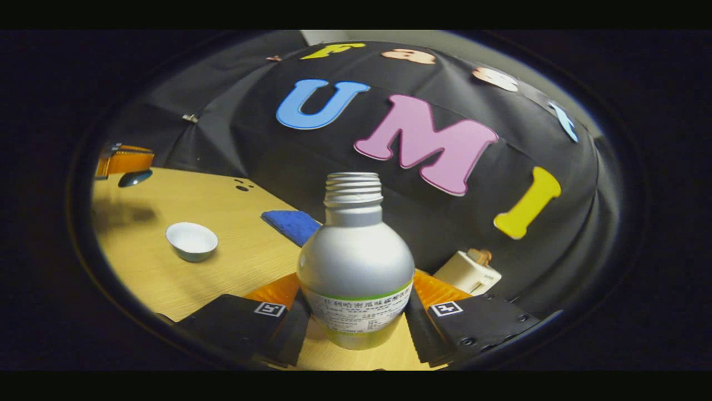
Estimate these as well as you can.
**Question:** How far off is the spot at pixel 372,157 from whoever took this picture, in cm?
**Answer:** 50.0 cm

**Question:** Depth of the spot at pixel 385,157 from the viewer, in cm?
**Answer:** 49.0 cm

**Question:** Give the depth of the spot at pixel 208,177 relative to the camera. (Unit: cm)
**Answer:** 48.7 cm

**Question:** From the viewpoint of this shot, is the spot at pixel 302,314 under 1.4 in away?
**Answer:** no

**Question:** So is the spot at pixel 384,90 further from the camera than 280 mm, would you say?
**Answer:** yes

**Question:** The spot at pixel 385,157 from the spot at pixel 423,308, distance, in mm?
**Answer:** 473 mm

